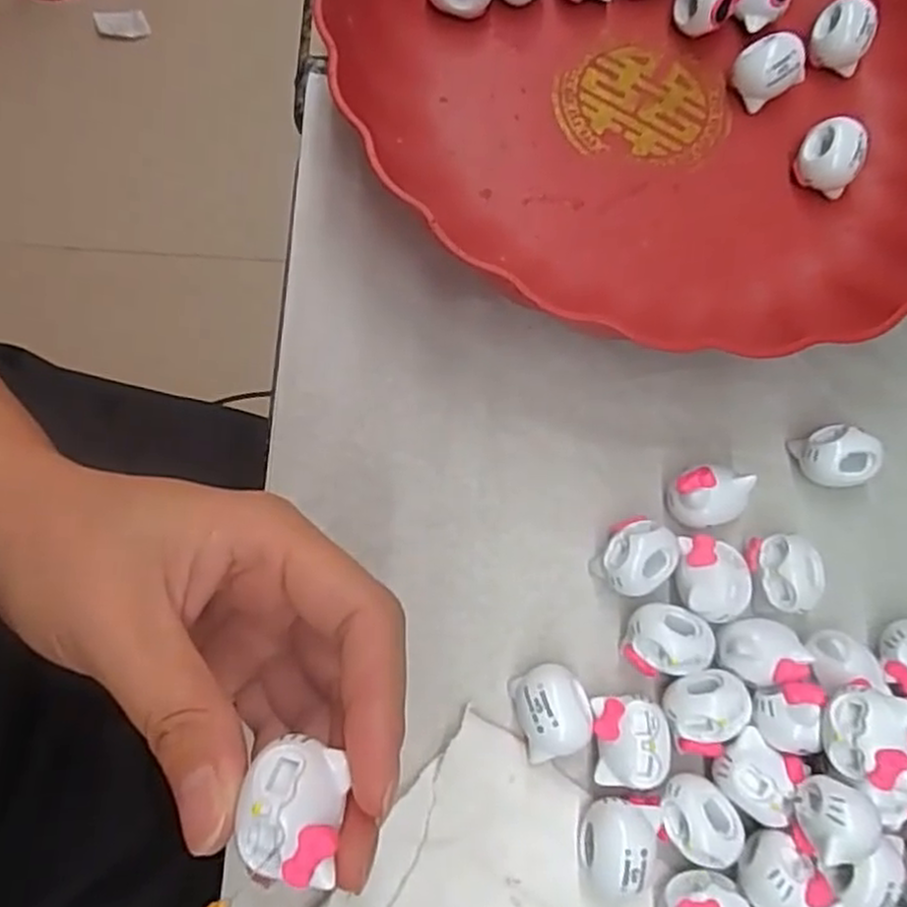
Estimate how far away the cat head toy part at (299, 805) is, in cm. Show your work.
Edge pixels: (303, 735), (279, 884)
Actual size ≈ 3.0 cm
Size in pixels = √((303 − 279)² + (884 − 735)²) = 151 px
Focal length ≈ 750 px
Depth = focal length × actual size / size in pixels = 750 × 3.0 / 151 = 14.9 cm
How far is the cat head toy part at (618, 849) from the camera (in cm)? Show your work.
Edge pixels: (617, 796), (617, 902)
Actual size ≈ 3.0 cm
Size in pixels = 902 − 796 = 106 px
Depth = focal length × actual size / size in pixels = 750 × 3.0 / 106 = 21.2 cm
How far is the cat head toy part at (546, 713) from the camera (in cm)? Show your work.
Edge pixels: (541, 664), (564, 758)
Actual size ≈ 3.0 cm
Size in pixels = √((564 − 541)² + (758 − 664)²) = 97 px
Depth = focal length × actual size / size in pixels = 750 × 3.0 / 97 = 23.2 cm
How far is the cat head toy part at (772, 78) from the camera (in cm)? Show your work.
Edge pixels: (735, 91), (803, 43)
Actual size ≈ 3.2 cm
Size in pixels = √((803 − 735)² + (91 − 43)²) = 83 px
Depth = focal length × actual size / size in pixels = 750 × 3.2 / 83 = 28.9 cm
